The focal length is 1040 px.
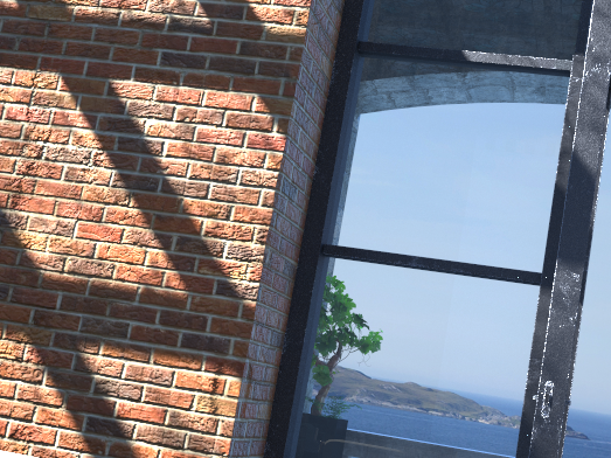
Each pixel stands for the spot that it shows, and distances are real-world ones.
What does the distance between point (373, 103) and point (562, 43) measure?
0.77m

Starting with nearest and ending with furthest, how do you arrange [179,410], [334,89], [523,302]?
[179,410]
[523,302]
[334,89]

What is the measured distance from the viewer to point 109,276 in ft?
12.1

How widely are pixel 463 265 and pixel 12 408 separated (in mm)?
1681

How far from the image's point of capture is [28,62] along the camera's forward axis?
3950 millimetres

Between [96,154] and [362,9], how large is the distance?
1175 millimetres

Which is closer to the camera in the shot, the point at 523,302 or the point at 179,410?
the point at 179,410

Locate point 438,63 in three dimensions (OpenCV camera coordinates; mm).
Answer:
(523, -647, 4044)

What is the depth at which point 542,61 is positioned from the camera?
3897 millimetres

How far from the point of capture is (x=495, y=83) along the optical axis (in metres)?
3.97

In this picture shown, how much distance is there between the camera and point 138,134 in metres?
3.78

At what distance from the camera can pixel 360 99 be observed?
4.10 m

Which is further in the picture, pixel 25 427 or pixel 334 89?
pixel 334 89

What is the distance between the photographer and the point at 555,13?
13.0 ft

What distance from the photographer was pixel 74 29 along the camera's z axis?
3.93 metres

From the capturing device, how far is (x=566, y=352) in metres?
2.89

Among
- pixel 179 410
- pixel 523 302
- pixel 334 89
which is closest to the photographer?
pixel 179 410

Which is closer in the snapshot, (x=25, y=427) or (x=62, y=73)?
(x=25, y=427)

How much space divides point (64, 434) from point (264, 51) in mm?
1498

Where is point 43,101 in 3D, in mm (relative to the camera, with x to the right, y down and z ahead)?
(-952, -466, 3902)

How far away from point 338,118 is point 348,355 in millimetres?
914

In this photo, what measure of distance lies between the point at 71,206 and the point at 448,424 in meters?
1.57

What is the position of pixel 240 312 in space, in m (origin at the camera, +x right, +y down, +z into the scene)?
(-0.22, 0.28, 3.54)
